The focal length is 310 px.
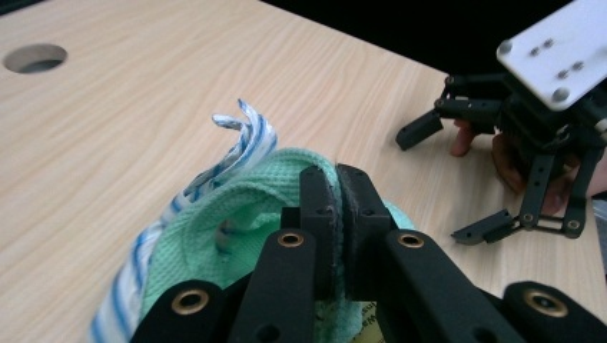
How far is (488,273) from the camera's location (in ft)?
0.727

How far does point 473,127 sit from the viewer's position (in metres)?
0.275

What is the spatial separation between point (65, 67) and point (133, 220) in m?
0.188

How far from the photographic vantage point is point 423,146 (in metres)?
0.293

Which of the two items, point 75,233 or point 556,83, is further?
point 75,233

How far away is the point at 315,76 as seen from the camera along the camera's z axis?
33.4 centimetres

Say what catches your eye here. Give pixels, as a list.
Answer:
- green cloth [251,215]

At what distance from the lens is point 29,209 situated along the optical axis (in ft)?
0.657

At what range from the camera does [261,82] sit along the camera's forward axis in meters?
0.316

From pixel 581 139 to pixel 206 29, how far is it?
36.2cm

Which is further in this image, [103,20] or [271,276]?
[103,20]

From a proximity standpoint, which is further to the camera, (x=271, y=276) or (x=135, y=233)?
(x=135, y=233)

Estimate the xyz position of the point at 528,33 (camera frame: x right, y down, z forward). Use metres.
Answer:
(0.131, -0.080, 0.178)

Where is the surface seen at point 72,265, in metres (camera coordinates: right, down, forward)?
(-0.138, 0.056, 0.184)

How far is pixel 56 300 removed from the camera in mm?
171

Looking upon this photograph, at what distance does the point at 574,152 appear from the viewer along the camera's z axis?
0.205 metres

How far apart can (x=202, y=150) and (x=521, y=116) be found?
237 millimetres

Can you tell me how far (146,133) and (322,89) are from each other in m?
0.173
